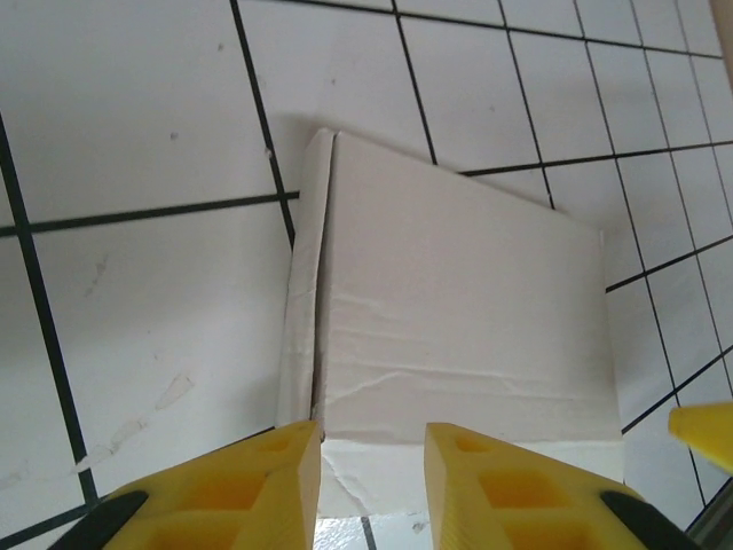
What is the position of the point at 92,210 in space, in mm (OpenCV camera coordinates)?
(-103, -25, 170)

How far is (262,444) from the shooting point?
0.079m

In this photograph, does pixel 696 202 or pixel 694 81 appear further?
pixel 694 81

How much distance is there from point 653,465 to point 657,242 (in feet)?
0.601

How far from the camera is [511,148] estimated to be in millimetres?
303

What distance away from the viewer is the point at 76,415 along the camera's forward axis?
15.9cm

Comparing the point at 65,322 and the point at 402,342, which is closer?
the point at 65,322

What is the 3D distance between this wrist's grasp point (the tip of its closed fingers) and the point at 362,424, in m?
0.089

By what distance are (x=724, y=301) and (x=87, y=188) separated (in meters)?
0.536

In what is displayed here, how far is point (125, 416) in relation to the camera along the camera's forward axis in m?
0.166

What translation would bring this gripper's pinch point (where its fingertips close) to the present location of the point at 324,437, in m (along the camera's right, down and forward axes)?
(-0.016, 0.026, 0.076)

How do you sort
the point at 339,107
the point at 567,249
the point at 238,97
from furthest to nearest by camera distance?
the point at 567,249 > the point at 339,107 > the point at 238,97

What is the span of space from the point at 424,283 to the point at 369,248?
1.31 inches

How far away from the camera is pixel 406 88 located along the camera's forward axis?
10.26 inches

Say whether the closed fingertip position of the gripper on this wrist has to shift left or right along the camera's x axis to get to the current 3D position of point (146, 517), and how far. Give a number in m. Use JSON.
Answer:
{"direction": "left", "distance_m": 0.030}

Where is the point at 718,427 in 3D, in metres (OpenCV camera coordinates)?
(0.164, 0.070, 0.208)

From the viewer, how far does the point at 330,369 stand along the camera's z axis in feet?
0.579

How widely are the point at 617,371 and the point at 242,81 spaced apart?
31.7cm

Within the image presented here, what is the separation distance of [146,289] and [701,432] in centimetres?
25.8

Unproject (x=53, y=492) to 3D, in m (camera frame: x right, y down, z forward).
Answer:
(-0.106, 0.073, 0.152)

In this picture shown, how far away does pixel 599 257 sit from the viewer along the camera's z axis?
317mm

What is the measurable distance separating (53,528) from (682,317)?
456 mm

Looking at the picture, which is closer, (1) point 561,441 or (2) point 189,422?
(2) point 189,422

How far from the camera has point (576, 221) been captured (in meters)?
0.309

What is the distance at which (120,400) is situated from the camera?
0.546ft

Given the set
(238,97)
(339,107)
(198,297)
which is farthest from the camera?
(339,107)

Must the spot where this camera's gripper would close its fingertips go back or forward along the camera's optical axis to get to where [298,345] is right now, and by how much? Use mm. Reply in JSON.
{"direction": "forward", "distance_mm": 93}
